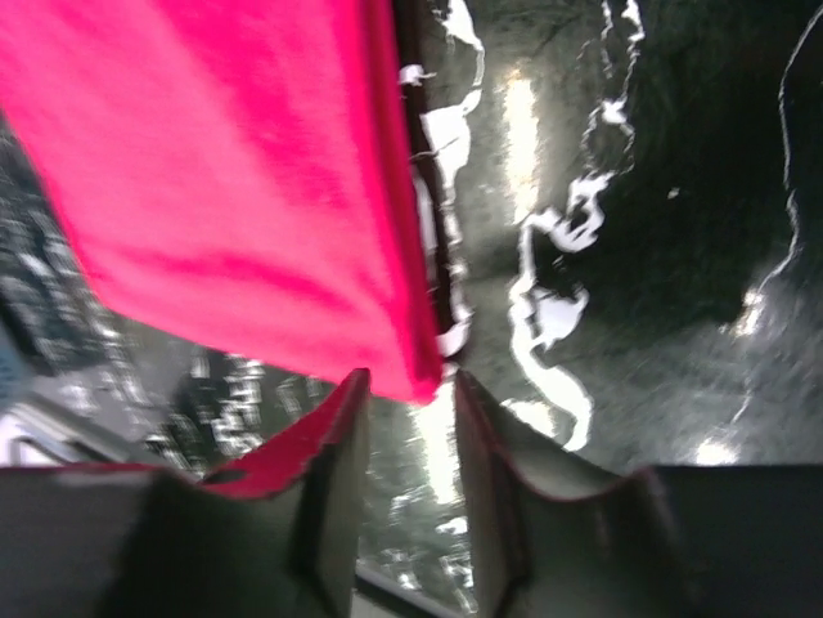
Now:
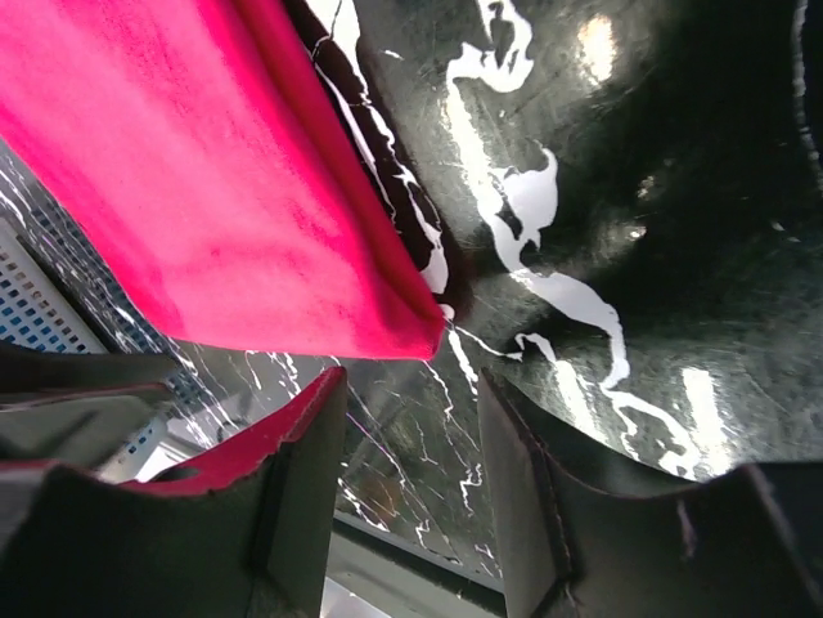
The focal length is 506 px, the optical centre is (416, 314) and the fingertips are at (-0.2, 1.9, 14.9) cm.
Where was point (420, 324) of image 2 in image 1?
[431, 377]
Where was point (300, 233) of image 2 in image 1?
[353, 287]
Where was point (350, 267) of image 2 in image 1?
[393, 326]
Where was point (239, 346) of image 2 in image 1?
[220, 347]
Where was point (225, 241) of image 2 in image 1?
[252, 261]
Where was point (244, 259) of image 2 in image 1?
[269, 282]
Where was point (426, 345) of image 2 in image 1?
[430, 394]
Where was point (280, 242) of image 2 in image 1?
[323, 283]
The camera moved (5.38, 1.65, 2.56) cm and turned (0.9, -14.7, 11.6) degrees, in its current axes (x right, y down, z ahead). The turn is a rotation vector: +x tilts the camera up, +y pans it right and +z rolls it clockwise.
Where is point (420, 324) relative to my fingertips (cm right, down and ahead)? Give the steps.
In image 1: (431, 377)
Lens distortion: small
With the camera's turn undone = (431, 377) rotated by (-0.9, 14.7, -11.6) degrees = (578, 370)
Parallax in x = 578 − 420 = 158 px
Pixels from centre = 578 − 416 = 162 px
Depth = (focal length × move right − pixels from centre × move ahead) / parallax = (506 × 5.38 − 162 × 2.56) / 158 = (2722.28 − 414.72) / 158 = 2307.56 / 158 = 14.6 cm
Right of the camera = (x − centre x) × depth / focal length = (420 − 416) × 14.6 / 506 = 0.1 cm
Down from the camera = (y − centre y) × depth / focal length = (324 − 314) × 14.6 / 506 = 0.3 cm
Offset = (right, down, depth) − fingertips = (0.1, 0.3, 14.6) − (-0.2, 1.9, 14.9) = (0.3, -1.6, -0.3) cm
Would closing now pinch that exact spot? maybe
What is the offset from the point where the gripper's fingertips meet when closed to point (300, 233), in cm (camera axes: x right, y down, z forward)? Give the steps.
In image 1: (353, 287)
Lens distortion: small
With the camera's turn undone = (353, 287) rotated by (-0.9, 14.7, -11.6) degrees = (479, 295)
Parallax in x = 479 − 300 = 179 px
Pixels from centre = 479 − 416 = 63 px
Depth = (focal length × move right − pixels from centre × move ahead) / parallax = (506 × 5.38 − 63 × 2.56) / 179 = (2722.28 − 161.28) / 179 = 2561 / 179 = 14.3 cm
Right of the camera = (x − centre x) × depth / focal length = (300 − 416) × 14.3 / 506 = -3.3 cm
Down from the camera = (y − centre y) × depth / focal length = (233 − 314) × 14.3 / 506 = -2.3 cm
Offset = (right, down, depth) − fingertips = (-3.3, -2.3, 14.3) − (-0.2, 1.9, 14.9) = (-3.1, -4.2, -0.6) cm
Would closing now pinch that exact spot? no
